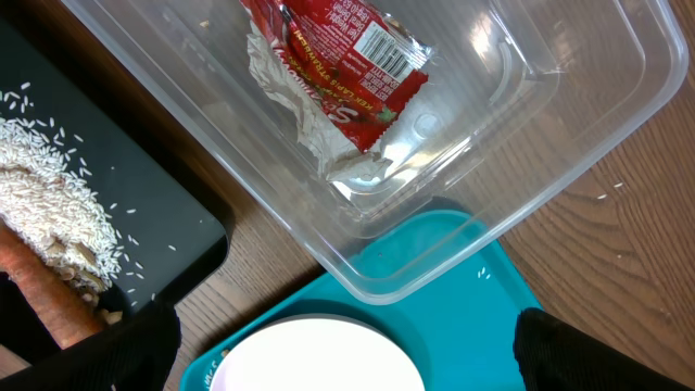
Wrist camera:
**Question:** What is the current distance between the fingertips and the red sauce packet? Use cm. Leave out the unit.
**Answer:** 14

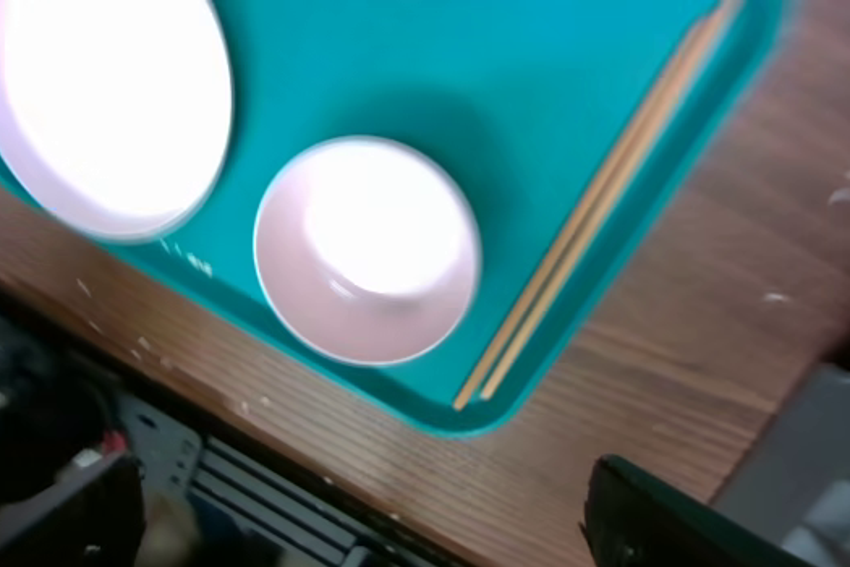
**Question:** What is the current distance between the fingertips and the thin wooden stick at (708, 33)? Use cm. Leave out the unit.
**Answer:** 27

